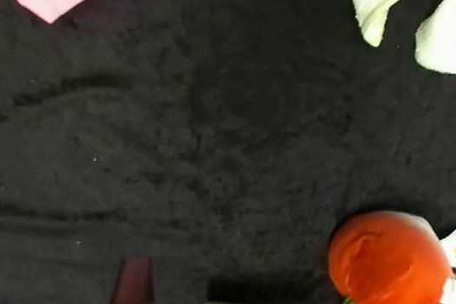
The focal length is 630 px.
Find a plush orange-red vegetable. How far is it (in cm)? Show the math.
Pixel: (388, 262)
Endpoints: (338, 290), (437, 240)
Size in pixels = √((437 - 338)² + (290 - 240)²) = 111 px
Real size ≈ 8.0 cm
Depth = focal length · real size / size in pixels = 630 · 8.0 / 111 = 45.4 cm
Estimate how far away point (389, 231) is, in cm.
46.0
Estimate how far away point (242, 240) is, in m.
0.487
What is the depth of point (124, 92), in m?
0.431
